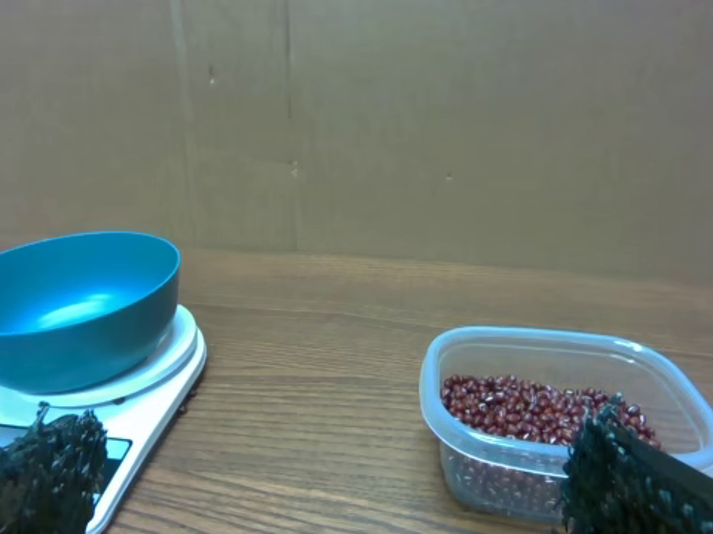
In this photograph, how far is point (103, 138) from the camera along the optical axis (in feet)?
2.070

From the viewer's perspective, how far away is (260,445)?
33.9 centimetres

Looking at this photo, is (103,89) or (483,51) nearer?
(483,51)

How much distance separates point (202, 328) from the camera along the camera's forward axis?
0.475 m

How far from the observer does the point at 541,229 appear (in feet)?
1.922

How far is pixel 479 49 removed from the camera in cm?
51.8

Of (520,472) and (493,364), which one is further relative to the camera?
(493,364)

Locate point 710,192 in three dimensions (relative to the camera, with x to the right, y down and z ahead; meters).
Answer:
(0.389, -0.082, 0.538)

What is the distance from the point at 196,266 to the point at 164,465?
32.8 cm

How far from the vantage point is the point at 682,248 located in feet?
1.862

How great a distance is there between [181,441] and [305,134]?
382 mm

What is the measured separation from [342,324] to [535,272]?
0.265 meters

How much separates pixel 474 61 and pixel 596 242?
256 millimetres

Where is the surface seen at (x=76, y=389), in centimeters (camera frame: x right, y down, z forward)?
(-19.5, 8.5, 32.7)

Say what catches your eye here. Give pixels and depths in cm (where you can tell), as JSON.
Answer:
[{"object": "clear plastic tub", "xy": [465, 356]}, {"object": "white scale", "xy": [173, 364], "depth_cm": 36.5}, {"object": "blue bowl", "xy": [57, 303], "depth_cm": 40.9}, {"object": "cardboard wall", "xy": [465, 120], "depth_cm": 55.0}]

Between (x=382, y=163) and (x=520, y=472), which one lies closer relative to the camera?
(x=520, y=472)

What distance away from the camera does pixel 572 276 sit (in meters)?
0.593

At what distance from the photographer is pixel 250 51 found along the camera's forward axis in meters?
0.556
